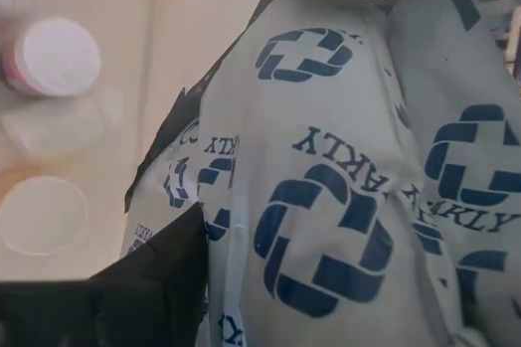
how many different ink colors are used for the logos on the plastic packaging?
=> just one
Teleop here, how wide is the object seen at (49,54) so I can set the jaws? No need to be exact. Reply in plain English.
=> Around 0.04 m, I'd say.
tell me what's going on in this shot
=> shiny white plastic packaging printed with dark blue logos and lettering fills most of the view. off to the left, some blurry round whitish things, at least one like a bottle cap, sit over a pale beige surface. a dark shape, probably part of the gripper, pokes in from the lower left.
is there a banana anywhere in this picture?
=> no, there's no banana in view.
Can you tell how far the object seen at (49,54) is from the camera? No need to be exact. Reply in plain English.
=> It's about 0.17 m away.
